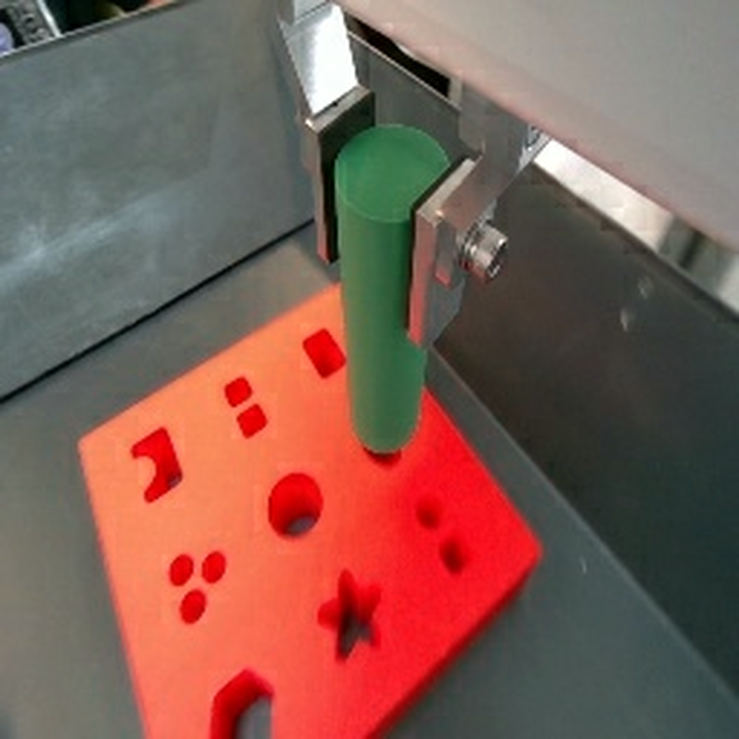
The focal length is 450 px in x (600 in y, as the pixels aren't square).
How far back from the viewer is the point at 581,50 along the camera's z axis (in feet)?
0.207

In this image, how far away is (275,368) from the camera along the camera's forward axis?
0.348 meters

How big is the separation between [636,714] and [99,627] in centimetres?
35.1

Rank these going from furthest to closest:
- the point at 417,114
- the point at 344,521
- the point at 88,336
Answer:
the point at 88,336
the point at 417,114
the point at 344,521

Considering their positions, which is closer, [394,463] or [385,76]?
[394,463]

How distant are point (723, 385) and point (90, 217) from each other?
1.656ft

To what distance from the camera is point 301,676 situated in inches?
9.58

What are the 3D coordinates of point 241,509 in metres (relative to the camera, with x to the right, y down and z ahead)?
(-0.078, 0.068, 0.291)

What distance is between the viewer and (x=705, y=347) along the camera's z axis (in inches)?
10.12

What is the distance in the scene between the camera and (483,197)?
10.8 centimetres

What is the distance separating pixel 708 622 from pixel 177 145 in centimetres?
53.0

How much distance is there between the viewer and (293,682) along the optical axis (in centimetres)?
24.2

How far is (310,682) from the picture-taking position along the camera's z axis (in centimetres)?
24.2

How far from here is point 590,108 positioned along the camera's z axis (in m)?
0.066

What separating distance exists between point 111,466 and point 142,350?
13.7 centimetres

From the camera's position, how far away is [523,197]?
0.323 m

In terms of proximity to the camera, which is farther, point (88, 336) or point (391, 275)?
point (88, 336)

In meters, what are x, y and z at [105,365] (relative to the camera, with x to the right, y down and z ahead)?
(-0.237, -0.003, 0.414)

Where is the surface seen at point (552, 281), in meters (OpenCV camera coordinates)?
(0.137, -0.047, 0.320)

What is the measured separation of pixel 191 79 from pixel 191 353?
219mm

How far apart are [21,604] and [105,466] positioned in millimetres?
95

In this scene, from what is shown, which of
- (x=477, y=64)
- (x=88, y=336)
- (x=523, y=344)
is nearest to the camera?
(x=477, y=64)

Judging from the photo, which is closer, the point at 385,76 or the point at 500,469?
the point at 500,469
